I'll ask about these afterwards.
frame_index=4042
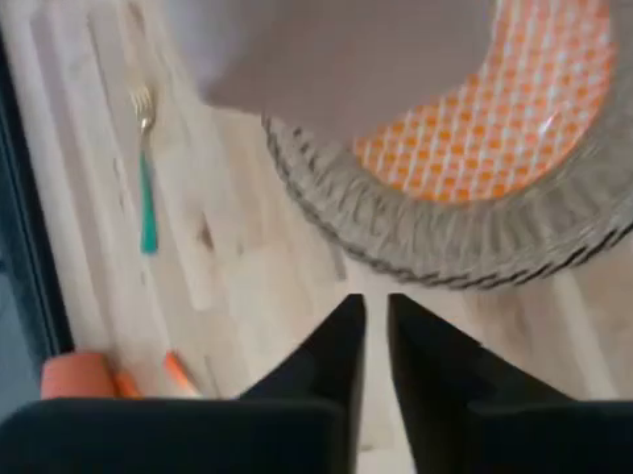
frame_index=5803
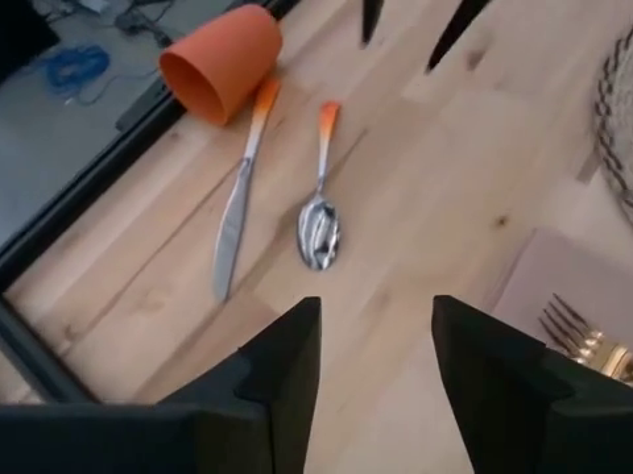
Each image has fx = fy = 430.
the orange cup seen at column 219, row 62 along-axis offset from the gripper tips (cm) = 30
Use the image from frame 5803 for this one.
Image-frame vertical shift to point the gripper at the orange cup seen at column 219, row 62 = up
